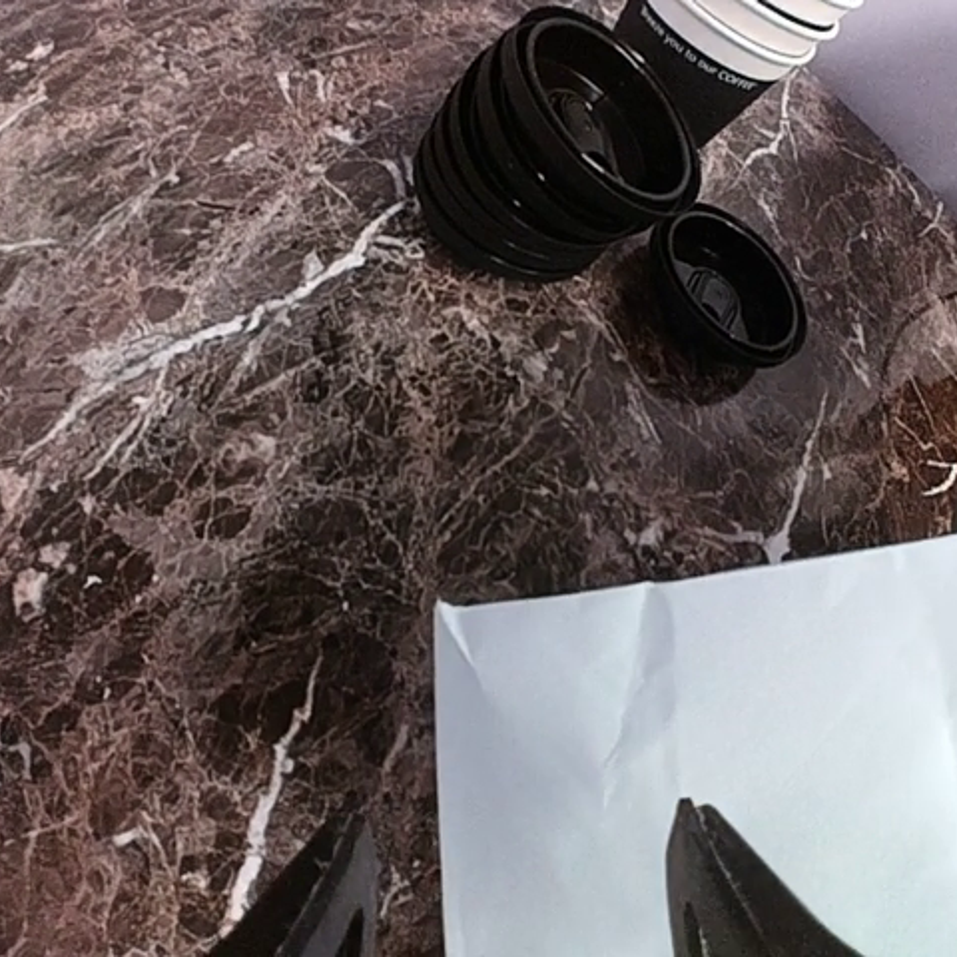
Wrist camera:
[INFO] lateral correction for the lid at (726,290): Right.
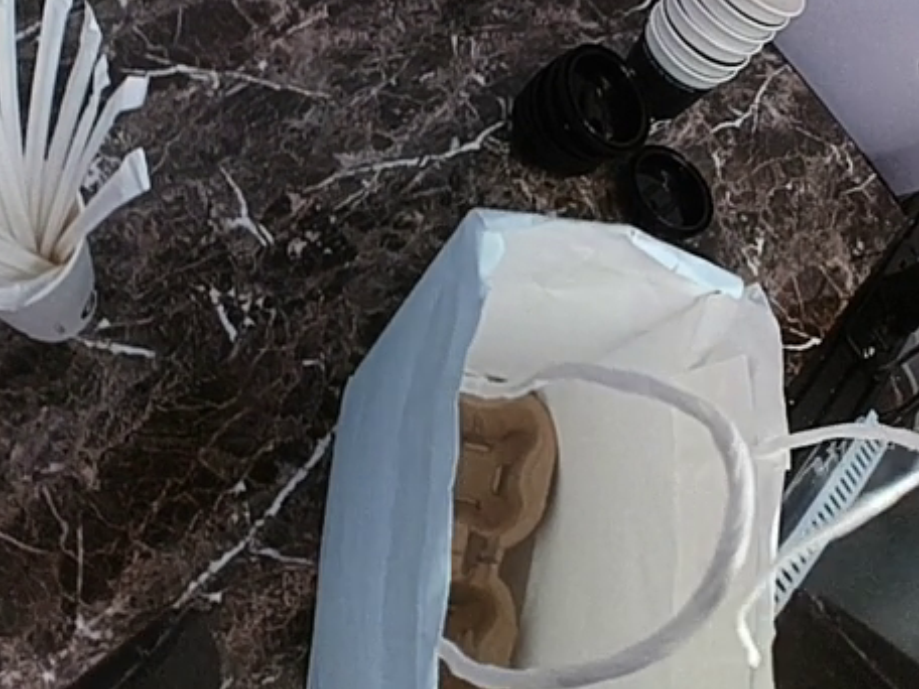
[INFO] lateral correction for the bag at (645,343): Right.
